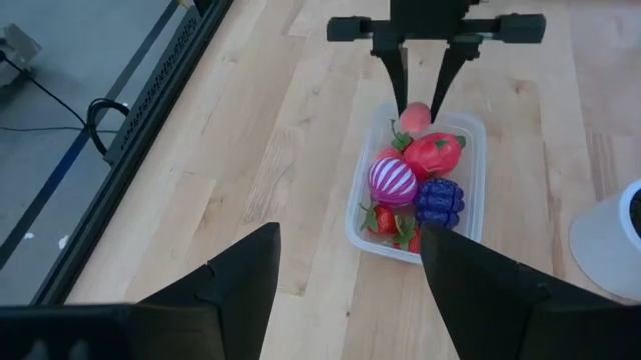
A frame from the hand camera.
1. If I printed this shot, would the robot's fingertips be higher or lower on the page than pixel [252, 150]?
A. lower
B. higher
A
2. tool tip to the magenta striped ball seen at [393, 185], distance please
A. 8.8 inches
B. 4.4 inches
A
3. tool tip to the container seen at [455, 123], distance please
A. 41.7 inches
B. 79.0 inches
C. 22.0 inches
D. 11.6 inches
D
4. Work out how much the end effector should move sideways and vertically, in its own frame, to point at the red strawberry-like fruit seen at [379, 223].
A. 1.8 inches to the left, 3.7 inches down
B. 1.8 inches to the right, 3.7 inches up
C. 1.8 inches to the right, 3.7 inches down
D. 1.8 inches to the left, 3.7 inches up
C
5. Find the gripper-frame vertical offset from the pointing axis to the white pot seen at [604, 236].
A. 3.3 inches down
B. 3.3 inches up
A
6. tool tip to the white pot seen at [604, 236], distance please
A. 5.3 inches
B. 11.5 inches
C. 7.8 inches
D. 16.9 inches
B
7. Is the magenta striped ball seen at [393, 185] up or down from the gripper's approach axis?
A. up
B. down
B
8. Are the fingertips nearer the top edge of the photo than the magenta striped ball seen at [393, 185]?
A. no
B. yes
A
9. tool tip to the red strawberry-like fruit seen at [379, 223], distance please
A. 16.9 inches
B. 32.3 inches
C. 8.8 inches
C
